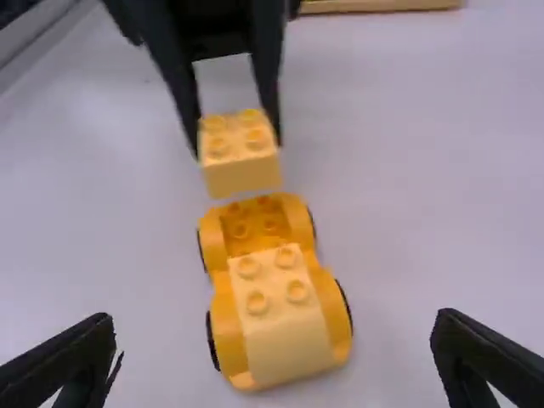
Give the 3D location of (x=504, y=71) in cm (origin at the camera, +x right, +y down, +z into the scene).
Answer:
(20.9, -12.3, 29.8)

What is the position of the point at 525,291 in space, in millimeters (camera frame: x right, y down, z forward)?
(129, 43, 169)

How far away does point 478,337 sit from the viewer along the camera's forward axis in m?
0.074

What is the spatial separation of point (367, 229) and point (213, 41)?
14.0cm

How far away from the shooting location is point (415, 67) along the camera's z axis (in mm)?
312

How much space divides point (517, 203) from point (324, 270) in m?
0.143

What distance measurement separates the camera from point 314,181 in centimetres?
22.7

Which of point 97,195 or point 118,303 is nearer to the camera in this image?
point 118,303

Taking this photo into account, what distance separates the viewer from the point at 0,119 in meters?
0.301

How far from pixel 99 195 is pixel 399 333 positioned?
0.682ft

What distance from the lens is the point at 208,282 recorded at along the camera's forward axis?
0.185m

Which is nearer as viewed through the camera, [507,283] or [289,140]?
[507,283]

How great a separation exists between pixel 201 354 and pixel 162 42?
0.471ft

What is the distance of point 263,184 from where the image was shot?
0.471ft

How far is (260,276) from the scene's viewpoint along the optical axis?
0.459ft

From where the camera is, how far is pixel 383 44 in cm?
34.5

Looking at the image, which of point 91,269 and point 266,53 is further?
point 91,269

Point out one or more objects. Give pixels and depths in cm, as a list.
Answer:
- held block [243,174]: 14.0 cm
